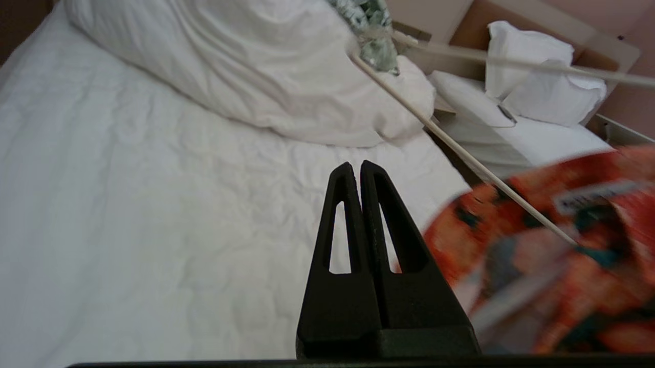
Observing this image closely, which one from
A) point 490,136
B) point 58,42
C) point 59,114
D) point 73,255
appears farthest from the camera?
point 490,136

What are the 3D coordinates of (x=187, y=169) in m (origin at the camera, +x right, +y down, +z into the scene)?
(-0.285, -0.036, 0.664)

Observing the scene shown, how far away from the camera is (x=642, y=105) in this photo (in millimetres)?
2055

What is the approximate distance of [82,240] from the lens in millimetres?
473

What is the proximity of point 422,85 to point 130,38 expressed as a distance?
900 mm

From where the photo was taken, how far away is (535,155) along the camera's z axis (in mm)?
1431

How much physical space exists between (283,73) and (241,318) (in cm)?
58.2

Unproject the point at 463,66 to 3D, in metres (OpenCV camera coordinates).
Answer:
(0.820, -0.737, 1.979)

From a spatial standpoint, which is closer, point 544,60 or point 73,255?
point 73,255

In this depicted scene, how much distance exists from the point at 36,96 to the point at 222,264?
53.1 centimetres

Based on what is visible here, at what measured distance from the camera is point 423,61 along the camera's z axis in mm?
1914

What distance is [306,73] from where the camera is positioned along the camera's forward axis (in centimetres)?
82.0

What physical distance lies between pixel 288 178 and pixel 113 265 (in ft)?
1.232

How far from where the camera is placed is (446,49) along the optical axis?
189.4 cm

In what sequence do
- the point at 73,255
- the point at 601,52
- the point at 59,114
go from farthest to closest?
the point at 601,52 > the point at 59,114 > the point at 73,255

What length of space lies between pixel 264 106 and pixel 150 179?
33.9cm

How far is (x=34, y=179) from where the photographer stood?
0.514 m

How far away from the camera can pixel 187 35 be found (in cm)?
82.5

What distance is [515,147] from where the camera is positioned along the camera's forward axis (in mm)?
1455

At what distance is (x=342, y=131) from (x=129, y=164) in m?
0.510

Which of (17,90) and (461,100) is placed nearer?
(17,90)

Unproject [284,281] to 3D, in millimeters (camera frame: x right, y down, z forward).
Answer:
(-72, 155, 538)

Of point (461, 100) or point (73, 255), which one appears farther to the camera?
point (461, 100)
